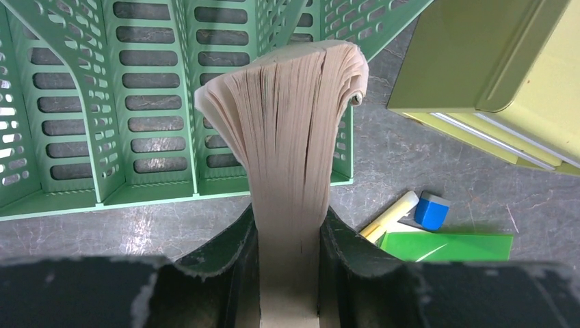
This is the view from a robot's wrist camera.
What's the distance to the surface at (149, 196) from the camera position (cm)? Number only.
28.2
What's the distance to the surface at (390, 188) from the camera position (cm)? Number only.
44.1
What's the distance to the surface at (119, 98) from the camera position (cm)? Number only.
31.4
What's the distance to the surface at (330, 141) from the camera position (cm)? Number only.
10.4
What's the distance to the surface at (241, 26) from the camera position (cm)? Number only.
33.8
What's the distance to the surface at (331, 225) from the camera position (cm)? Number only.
10.1
